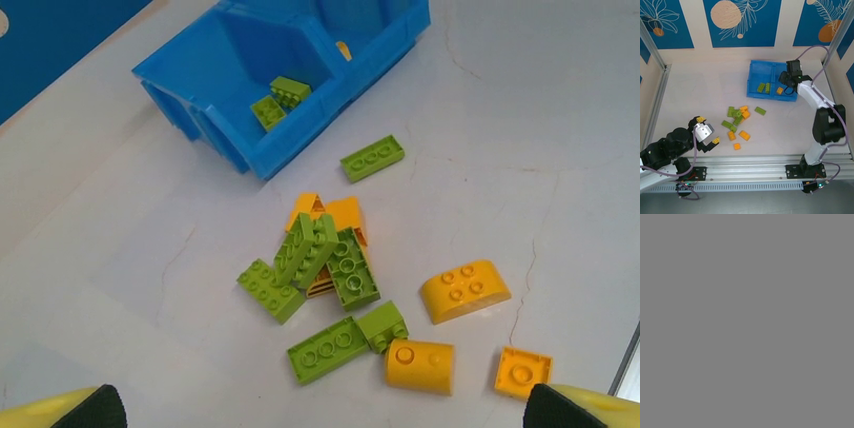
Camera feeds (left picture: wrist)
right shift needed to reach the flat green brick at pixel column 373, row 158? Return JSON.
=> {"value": true}
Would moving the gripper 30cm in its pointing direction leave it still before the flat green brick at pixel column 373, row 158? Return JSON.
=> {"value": true}
